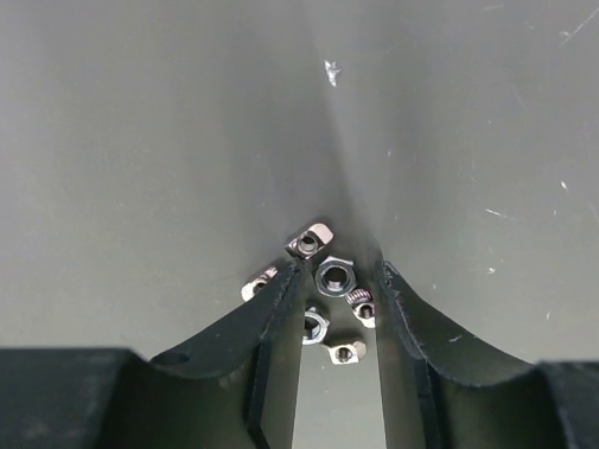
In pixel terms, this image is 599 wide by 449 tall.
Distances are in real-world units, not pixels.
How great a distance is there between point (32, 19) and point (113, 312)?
0.093 metres

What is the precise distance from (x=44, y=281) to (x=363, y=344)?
4.31 inches

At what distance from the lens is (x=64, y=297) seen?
0.536ft

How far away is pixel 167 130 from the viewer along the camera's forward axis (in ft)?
0.460

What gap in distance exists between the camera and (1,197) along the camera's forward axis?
0.501 feet

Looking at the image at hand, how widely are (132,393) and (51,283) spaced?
14.3 cm

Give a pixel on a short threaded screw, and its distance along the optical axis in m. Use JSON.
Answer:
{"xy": [359, 306], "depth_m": 0.151}

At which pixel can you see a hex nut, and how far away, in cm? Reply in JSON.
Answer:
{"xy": [335, 275], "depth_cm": 15.0}

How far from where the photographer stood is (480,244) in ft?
0.470

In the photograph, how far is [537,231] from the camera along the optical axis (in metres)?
0.140

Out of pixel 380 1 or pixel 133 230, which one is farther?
pixel 133 230

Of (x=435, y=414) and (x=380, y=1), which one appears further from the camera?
(x=380, y=1)

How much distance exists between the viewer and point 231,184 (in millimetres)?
144

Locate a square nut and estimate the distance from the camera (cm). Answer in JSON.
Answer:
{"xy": [344, 348], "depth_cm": 15.9}

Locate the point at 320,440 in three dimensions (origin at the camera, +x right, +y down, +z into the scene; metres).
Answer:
(0.008, 0.081, 0.176)

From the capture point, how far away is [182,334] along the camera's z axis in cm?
16.4

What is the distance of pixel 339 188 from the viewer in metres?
0.141

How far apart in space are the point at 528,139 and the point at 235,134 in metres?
0.087

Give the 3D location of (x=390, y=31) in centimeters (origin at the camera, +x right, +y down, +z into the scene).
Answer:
(2.5, -5.3, 12.5)

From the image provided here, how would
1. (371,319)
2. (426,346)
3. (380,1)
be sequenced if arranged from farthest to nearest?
(371,319), (380,1), (426,346)
